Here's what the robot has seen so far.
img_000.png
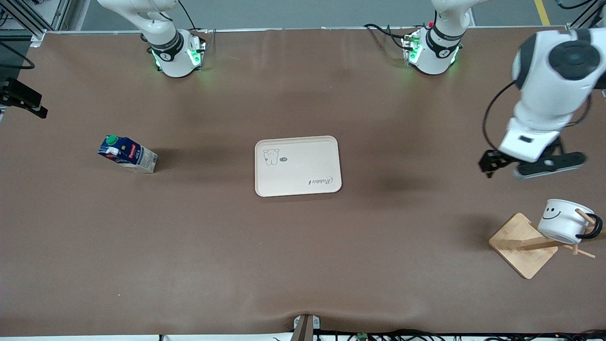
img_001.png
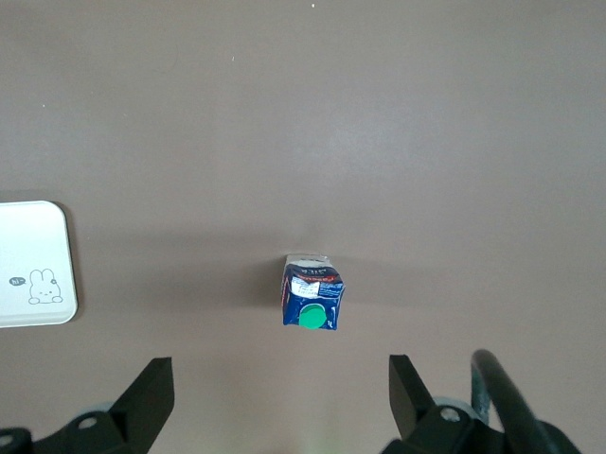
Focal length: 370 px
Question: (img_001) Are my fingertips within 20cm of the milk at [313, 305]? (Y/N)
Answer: N

